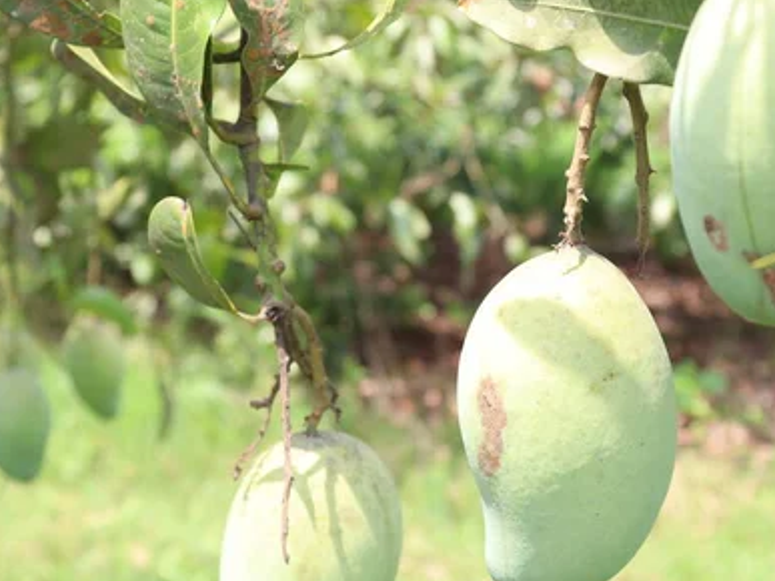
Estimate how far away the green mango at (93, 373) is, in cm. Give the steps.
Endpoints: (95, 318), (95, 415)
Physical size ≈ 9.7 cm
Size in pixels = 415 - 318 = 97 px
Focal length ≈ 1320 px
Depth = focal length * physical size / size in pixels = 1320 * 9.7 / 97 = 132.0 cm
